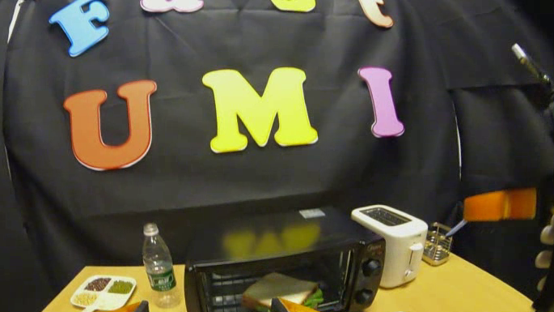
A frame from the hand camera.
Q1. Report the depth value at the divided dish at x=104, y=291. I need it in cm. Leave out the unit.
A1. 39.1

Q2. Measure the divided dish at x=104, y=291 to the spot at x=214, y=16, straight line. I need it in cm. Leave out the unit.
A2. 94.0

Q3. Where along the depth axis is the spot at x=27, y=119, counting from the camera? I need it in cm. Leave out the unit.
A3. 48.8

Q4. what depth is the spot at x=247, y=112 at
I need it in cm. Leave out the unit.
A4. 73.0

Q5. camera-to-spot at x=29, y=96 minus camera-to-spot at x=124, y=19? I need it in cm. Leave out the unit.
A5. -13.8

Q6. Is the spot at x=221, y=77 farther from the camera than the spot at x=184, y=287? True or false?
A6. true

